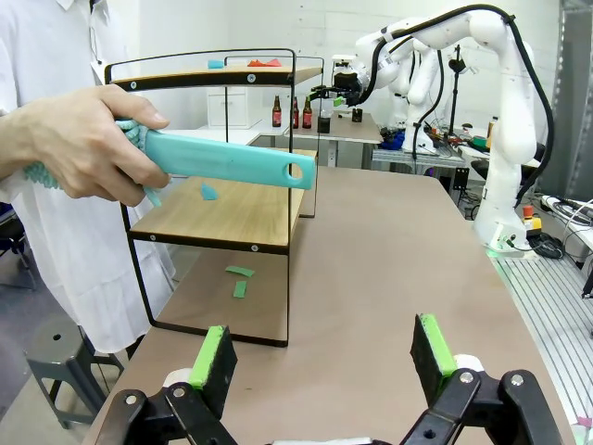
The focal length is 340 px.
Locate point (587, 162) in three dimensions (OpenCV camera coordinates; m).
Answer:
(2.974, -0.679, 2.512)

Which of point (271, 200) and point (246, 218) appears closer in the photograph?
point (246, 218)

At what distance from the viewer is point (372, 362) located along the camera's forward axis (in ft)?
1.368

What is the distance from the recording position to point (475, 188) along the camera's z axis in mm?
2755

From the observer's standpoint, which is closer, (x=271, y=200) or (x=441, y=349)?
(x=441, y=349)

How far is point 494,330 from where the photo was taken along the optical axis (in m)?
0.459

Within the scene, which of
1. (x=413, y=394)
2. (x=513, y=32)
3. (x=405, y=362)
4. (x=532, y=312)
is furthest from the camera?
(x=532, y=312)

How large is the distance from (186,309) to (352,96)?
2.655 feet

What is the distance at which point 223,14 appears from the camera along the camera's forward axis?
268.3cm

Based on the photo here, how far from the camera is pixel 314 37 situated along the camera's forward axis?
2902mm

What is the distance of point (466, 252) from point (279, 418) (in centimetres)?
53.1

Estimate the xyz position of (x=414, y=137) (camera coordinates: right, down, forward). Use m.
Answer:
(0.705, -0.560, 1.951)

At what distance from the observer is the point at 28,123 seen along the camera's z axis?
8.00 inches

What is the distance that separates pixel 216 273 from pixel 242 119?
5.788 feet

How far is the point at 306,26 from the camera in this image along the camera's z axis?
2.856 m

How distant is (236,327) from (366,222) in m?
0.427

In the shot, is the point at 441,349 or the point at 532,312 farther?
the point at 532,312

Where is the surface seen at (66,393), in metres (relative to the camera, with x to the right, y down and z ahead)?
(-0.969, 0.682, 1.026)

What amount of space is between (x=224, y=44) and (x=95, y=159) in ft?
10.384

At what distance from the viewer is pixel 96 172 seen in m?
0.214

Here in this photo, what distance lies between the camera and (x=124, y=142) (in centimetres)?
21.5

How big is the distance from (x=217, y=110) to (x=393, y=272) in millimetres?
1987

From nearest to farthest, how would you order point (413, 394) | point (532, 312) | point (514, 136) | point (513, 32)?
1. point (413, 394)
2. point (513, 32)
3. point (532, 312)
4. point (514, 136)
